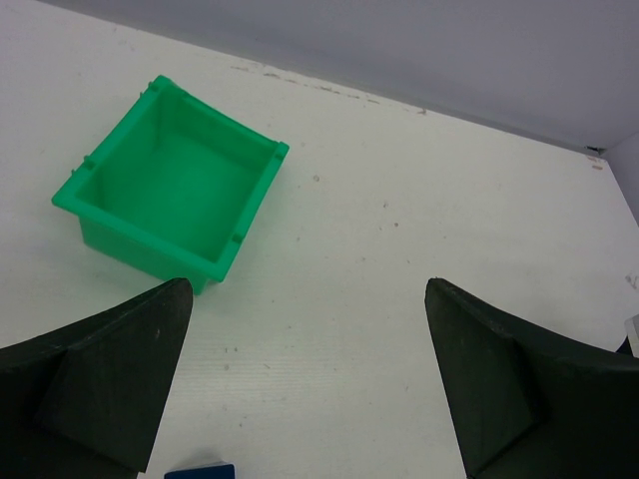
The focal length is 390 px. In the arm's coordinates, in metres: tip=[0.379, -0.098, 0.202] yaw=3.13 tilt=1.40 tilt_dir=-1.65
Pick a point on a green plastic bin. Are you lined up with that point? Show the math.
Green plastic bin: pixel (165, 199)
Where the gripper would land if lowered vertically: (218, 397)
Error right in the picture: about -0.074 m
Error up in the picture: about 0.169 m
Picture right, in the arm's axes = (cos(yaw), sin(yaw)) = (cos(3.13), sin(3.13)) = (-1.000, 0.012)
Picture up, in the arm's axes = (-sin(yaw), cos(yaw)) = (-0.012, -1.000)
Move = error right * picture right + error up * picture up = -0.074 * (-1.000, 0.012) + 0.169 * (-0.012, -1.000) = (0.072, -0.170) m
Target = tip + move = (0.379, -0.098) + (0.072, -0.170) = (0.451, -0.268) m
Length of the move = sqrt(0.072^2 + (-0.170)^2) = 0.185 m
Lined up (within 0.02 m)? 0.185 >= 0.02, so no
